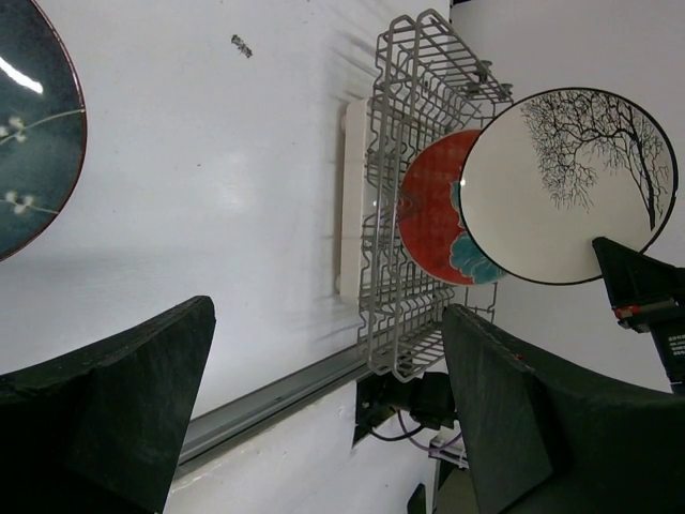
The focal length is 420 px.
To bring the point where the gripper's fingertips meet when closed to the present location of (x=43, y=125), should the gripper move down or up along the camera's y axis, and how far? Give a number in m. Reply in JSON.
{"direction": "up", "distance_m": 0.109}

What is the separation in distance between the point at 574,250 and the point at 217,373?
1.371ft

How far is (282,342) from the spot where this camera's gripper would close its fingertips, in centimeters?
40.4

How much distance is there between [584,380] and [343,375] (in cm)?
61.1

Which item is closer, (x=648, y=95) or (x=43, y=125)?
(x=43, y=125)

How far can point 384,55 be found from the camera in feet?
2.138

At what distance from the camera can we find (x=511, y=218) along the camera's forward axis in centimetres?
50.7

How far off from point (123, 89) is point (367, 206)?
0.323 m

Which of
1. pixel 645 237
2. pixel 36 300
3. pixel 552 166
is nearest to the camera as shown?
pixel 36 300

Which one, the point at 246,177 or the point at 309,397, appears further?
the point at 309,397

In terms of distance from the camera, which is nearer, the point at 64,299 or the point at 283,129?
the point at 64,299

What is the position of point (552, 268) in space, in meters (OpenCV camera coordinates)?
(0.241, 0.008, 0.480)

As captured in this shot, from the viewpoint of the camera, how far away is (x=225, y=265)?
448 millimetres

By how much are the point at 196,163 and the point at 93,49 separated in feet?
0.394

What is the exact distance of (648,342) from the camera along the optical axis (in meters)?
0.770

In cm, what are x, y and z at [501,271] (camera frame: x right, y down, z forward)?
(21.4, 1.4, 56.6)

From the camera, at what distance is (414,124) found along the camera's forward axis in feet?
2.190

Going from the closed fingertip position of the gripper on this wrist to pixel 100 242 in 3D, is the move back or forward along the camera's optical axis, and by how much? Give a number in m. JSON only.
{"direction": "forward", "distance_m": 0.189}

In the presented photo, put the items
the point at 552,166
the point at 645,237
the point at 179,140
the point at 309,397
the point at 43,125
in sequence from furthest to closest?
1. the point at 309,397
2. the point at 552,166
3. the point at 645,237
4. the point at 179,140
5. the point at 43,125

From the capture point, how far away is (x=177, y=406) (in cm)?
11.9

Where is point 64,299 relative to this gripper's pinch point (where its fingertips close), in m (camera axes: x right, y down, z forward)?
(-0.208, 0.013, 0.171)

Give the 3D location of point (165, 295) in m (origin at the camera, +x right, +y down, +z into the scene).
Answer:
(-0.166, 0.032, 0.392)

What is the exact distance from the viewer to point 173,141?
0.382m

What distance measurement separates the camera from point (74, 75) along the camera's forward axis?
0.940 feet

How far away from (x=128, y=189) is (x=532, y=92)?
81.5 centimetres

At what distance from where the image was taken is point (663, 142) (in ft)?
1.401

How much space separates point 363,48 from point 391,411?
625 mm
